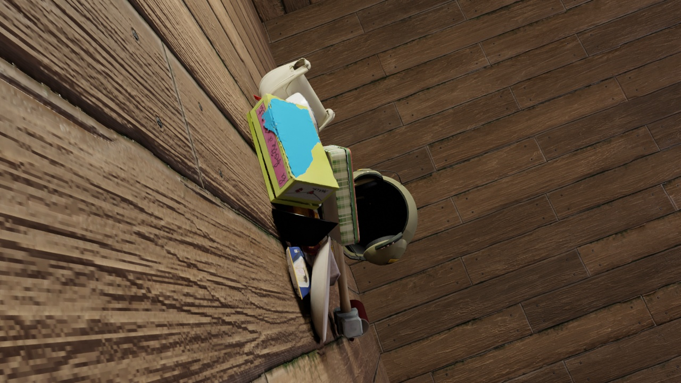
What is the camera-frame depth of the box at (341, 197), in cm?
104.0
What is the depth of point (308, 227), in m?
0.860
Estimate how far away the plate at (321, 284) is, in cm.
88.8
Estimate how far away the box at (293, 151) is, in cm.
97.6
